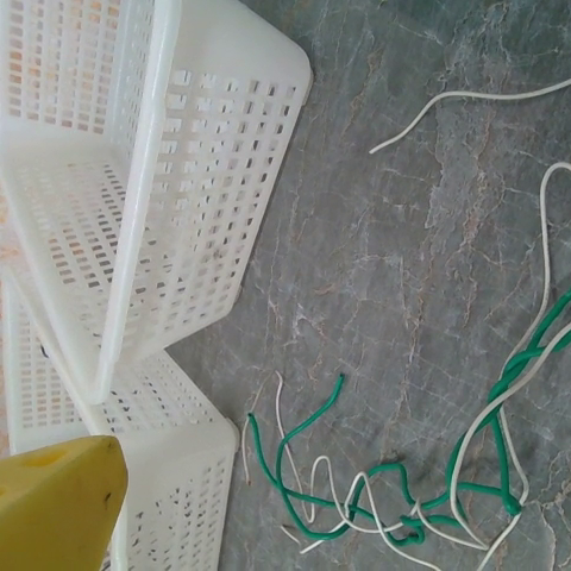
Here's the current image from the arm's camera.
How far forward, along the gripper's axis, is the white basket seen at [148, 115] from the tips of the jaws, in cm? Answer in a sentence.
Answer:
Only counting the approach direction, the white basket seen at [148, 115] is forward of the fingertip plane by 12.3 centimeters.
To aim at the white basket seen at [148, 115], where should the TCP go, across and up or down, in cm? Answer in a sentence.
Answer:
The end effector points straight at the white basket seen at [148, 115] after shifting 8.2 centimeters left and 5.2 centimeters up.
